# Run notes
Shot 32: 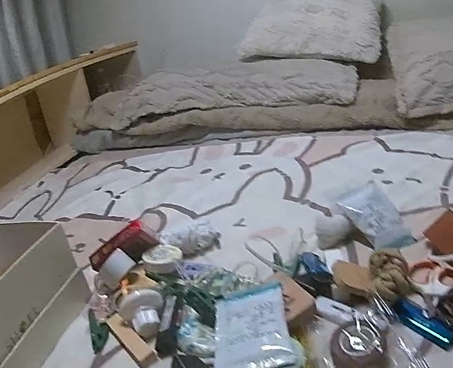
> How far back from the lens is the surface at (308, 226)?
0.47 meters.
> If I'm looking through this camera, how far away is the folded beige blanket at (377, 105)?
0.80 meters.
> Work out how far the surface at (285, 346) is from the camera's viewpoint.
0.27 meters.
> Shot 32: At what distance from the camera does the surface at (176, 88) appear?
0.98 meters.
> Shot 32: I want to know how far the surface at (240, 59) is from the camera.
1.04 meters.
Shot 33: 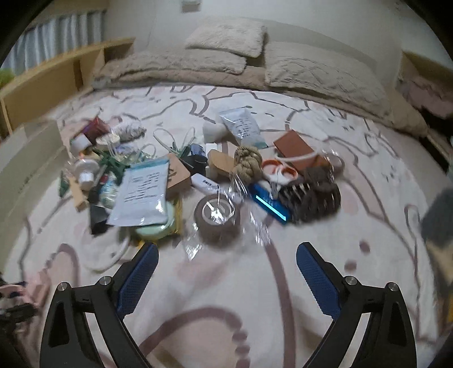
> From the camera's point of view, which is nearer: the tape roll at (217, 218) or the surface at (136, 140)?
The tape roll at (217, 218).
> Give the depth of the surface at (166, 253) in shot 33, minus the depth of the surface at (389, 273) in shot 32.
-0.13 meters.
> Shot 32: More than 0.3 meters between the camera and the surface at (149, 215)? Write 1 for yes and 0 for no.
1
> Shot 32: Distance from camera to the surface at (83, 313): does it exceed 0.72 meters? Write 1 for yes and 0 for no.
0
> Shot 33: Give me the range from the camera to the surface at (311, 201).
0.19 meters.
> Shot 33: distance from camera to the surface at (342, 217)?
0.21 meters.
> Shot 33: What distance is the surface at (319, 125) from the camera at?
0.41 meters.
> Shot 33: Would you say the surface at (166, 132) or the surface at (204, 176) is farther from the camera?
The surface at (166, 132).
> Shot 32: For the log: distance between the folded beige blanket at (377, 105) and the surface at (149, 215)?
0.56 meters.
